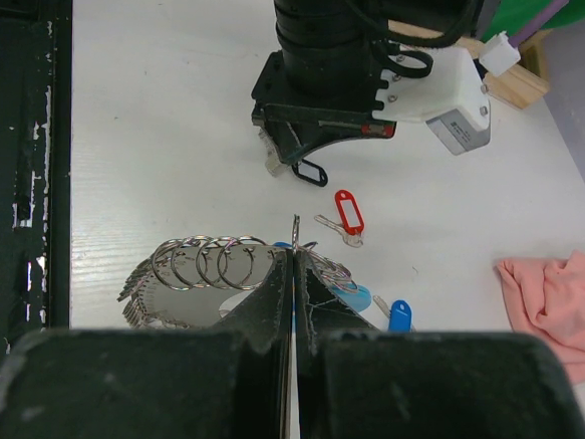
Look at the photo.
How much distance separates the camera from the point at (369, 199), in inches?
Estimated at 16.0 inches.
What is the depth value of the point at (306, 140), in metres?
The depth is 0.311 metres.
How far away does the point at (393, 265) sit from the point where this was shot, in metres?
Somewhere near 0.386 metres.
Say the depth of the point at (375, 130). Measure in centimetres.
24.5 centimetres.
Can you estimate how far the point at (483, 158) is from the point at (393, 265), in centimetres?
It's about 23.6 centimetres.
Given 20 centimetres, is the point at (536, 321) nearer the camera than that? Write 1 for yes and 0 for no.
0
